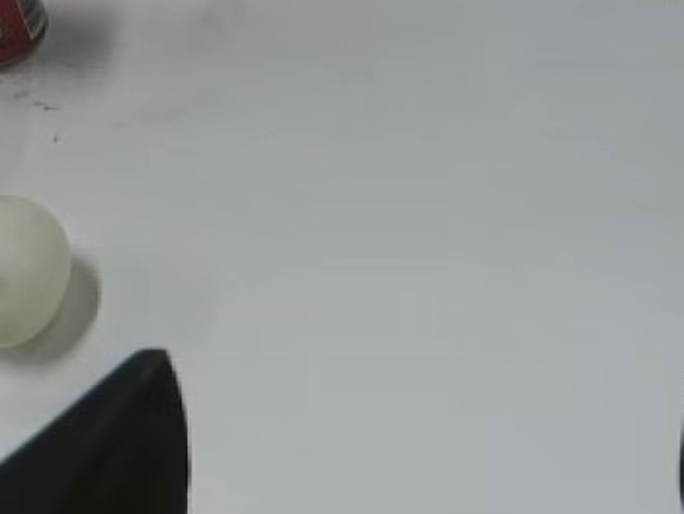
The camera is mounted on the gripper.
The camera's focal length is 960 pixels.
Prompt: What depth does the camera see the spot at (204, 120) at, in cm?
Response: 49.6 cm

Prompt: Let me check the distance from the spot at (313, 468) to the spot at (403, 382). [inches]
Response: 1.9 in

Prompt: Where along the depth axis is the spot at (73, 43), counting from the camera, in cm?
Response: 54.5 cm

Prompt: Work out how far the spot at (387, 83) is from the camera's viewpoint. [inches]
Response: 19.5 in

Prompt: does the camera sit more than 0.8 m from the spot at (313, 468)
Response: no

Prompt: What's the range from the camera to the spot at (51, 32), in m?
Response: 0.553 m

